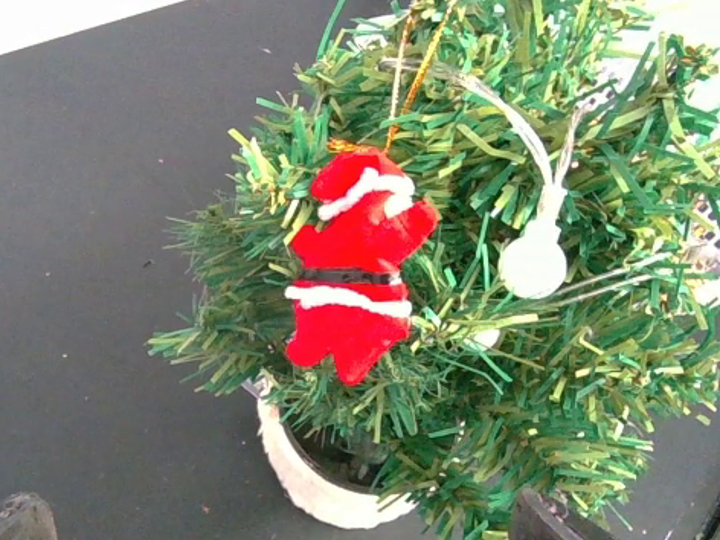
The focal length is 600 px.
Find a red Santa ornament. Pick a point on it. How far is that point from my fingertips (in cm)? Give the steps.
Where the fingertips would meet: pixel (285, 529), depth ≈ 9.6 cm
Red Santa ornament: pixel (353, 308), depth ≈ 14.5 cm
Forward = object depth − fingertip depth = 14.5 − 9.6 = 4.9 cm
Right of the fingertips ≈ 1.7 cm
Down from the fingertips ≈ -3.6 cm
Total distance = √(forward² + right² + down²) = √(4.9² + 1.7² + (-3.6)²) = 6.3 cm
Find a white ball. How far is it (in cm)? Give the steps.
Pixel: (533, 267)
Edge pixels: (511, 290), (556, 242)
Apparent size = √((556 − 511)² + (290 − 242)²) = 66 px
Real size ≈ 1.5 cm
Depth = focal length × real size / apparent size = 600 × 1.5 / 66 = 13.6 cm
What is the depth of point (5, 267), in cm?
43.2
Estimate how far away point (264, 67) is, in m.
0.64
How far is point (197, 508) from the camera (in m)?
0.34
